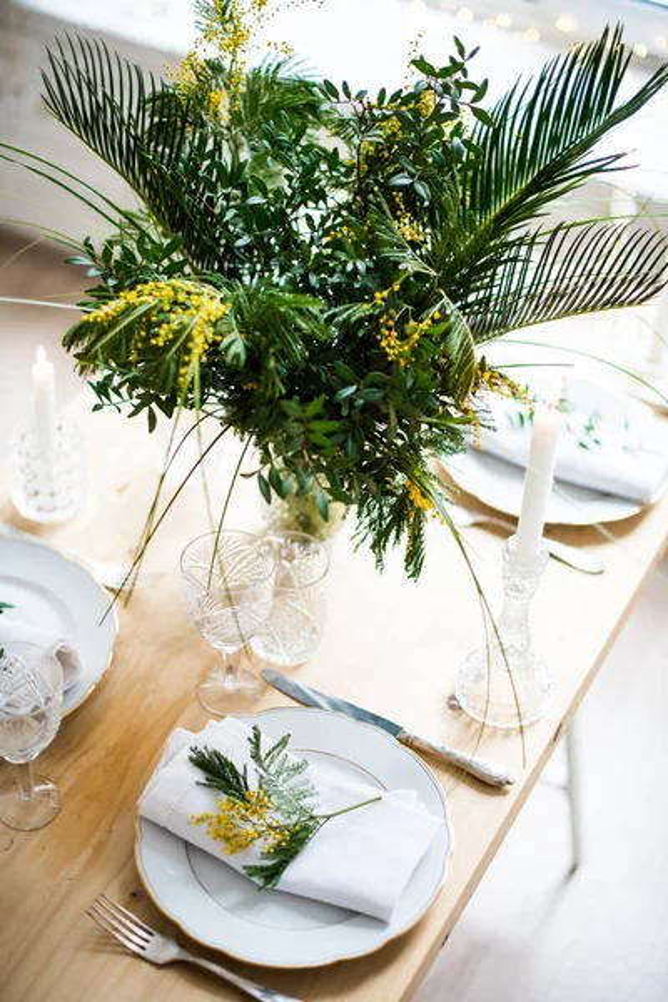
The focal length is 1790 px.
The longest measurement of the silver knife at 389,725 is around 0.23 m.
In the real scene, the silver knife at 389,725 and the silver fork at 167,947 are separated by 0.29 m, point to point.
Measured across, the white dinner plate at 276,910 comes to 0.22 m.
